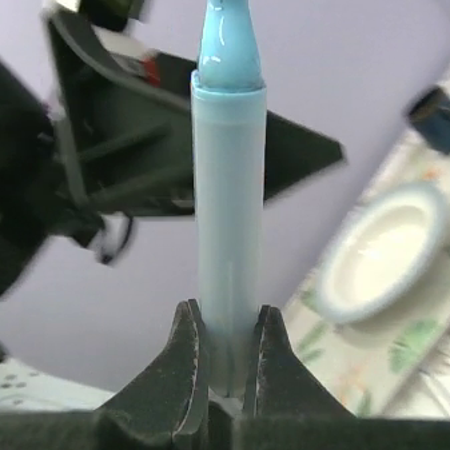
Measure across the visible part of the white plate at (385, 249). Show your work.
True size ≈ 20.1 cm
Opposite edges: (321, 314), (441, 194)
Size in pixels = √((441 - 321)² + (314 - 194)²) = 170 px
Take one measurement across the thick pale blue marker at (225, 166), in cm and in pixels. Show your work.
True size ≈ 1.3 cm
Opposite edges: (195, 166), (263, 166)
Size in pixels = 263 - 195 = 68 px
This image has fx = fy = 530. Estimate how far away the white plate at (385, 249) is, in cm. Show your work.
Depth = focal length × true size / size in pixels = 530 × 20.1 / 170 = 62.7 cm
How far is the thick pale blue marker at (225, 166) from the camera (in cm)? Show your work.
Depth = focal length × true size / size in pixels = 530 × 1.3 / 68 = 10.1 cm
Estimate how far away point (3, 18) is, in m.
0.700
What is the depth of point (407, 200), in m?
0.658
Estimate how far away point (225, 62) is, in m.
0.092
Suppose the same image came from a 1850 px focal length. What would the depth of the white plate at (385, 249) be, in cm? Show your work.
Depth = focal length × true size / size in pixels = 1850 × 20.1 / 170 = 218.7 cm
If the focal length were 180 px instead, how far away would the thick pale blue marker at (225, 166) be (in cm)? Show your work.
Depth = focal length × true size / size in pixels = 180 × 1.3 / 68 = 3.4 cm
